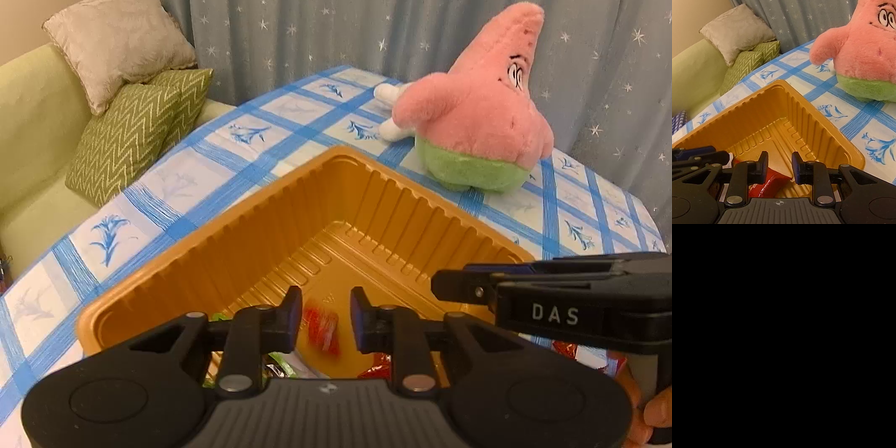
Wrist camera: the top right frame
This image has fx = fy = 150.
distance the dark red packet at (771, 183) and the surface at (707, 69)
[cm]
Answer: 110.6cm
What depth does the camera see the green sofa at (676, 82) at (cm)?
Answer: 94.3cm
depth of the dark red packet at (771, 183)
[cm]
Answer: 18.4cm
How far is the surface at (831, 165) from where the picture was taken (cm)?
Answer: 18.5cm
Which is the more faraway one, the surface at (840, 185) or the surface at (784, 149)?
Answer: the surface at (784, 149)
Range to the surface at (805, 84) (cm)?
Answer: 35.6cm
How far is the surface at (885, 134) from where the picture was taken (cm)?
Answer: 20.4cm
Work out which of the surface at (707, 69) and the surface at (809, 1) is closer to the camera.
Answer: the surface at (809, 1)
